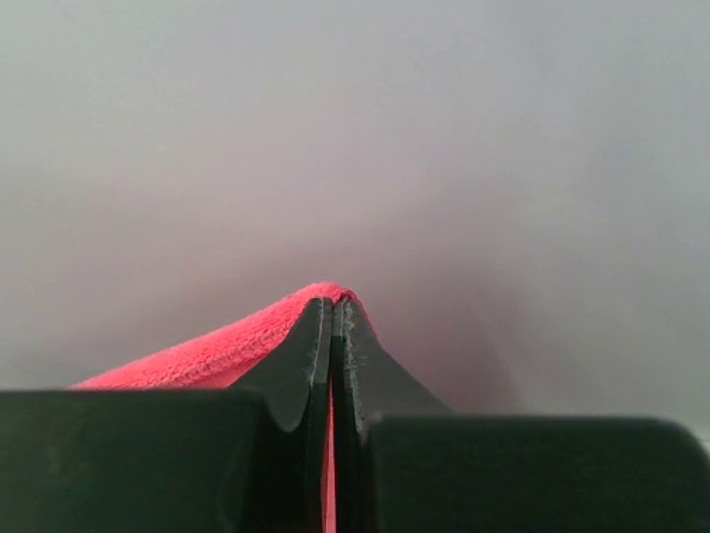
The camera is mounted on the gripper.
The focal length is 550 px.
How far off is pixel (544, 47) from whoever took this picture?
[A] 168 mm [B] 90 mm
[A] 168 mm
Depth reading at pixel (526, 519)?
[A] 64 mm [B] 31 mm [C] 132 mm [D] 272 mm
[B] 31 mm
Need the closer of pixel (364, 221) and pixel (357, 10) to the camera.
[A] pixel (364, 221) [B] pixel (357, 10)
[B] pixel (357, 10)
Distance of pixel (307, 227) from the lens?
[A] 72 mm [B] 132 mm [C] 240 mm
[C] 240 mm
